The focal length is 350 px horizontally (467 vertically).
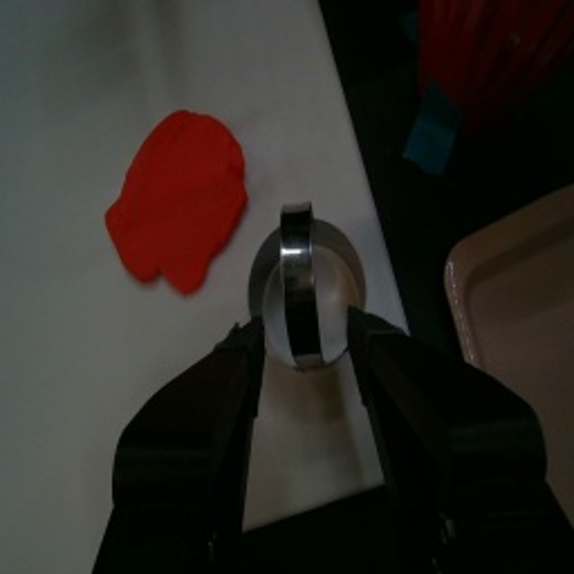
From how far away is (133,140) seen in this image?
239 millimetres

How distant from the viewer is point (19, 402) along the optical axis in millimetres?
220

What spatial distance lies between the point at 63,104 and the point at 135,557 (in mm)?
272

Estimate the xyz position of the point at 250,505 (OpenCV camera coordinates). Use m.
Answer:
(-0.019, 0.087, 0.187)

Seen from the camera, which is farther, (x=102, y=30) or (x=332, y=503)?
(x=102, y=30)

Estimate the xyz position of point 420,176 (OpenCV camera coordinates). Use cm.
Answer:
(8.0, -4.9, 20.5)

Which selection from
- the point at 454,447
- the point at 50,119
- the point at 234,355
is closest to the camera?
the point at 454,447

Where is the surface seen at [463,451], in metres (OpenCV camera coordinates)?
(0.036, 0.025, 0.070)

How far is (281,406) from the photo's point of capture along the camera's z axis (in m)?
0.194

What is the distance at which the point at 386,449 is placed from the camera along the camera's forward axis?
110mm

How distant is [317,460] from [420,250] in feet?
0.342

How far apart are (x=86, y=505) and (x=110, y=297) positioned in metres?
0.093

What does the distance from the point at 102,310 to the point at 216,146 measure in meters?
0.106

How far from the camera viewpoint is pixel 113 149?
0.241 meters

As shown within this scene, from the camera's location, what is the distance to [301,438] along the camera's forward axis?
189mm

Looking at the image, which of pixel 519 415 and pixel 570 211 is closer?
pixel 519 415

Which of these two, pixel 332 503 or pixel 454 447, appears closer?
pixel 454 447

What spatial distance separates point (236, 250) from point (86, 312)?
103 mm

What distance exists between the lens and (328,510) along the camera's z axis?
184 mm

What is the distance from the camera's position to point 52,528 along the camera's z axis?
0.662ft

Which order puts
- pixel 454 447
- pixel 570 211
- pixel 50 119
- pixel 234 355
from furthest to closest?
1. pixel 50 119
2. pixel 570 211
3. pixel 234 355
4. pixel 454 447

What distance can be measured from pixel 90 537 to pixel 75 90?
0.746 feet

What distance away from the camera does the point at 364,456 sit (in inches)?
7.19
